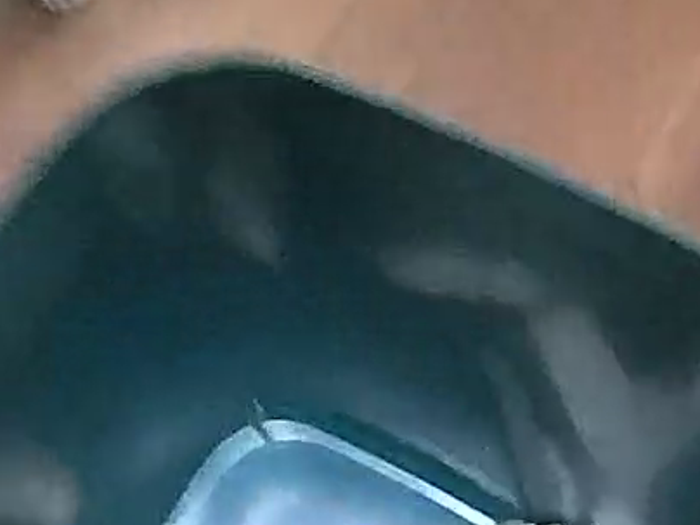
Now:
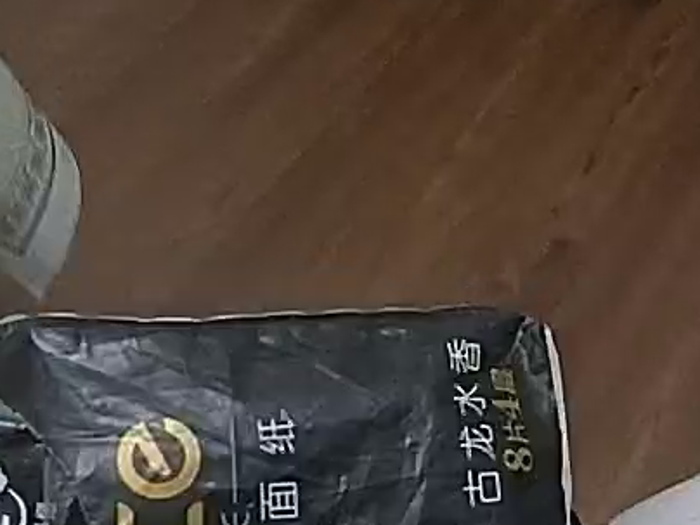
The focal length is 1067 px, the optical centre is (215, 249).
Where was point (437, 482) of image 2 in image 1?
moved
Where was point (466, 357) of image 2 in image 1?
moved
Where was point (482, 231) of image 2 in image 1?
out of view
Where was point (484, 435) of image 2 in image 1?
moved
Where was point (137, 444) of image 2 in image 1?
out of view
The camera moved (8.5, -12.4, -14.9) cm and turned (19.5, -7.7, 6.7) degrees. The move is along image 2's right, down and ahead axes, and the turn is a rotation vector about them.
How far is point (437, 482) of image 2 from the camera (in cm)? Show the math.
In image 1: it moved, so can't triangulate
Depth by eye ≈ 10.0 cm
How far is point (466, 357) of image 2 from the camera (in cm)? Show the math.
In image 1: it moved, so can't triangulate
Depth by eye ≈ 10.5 cm
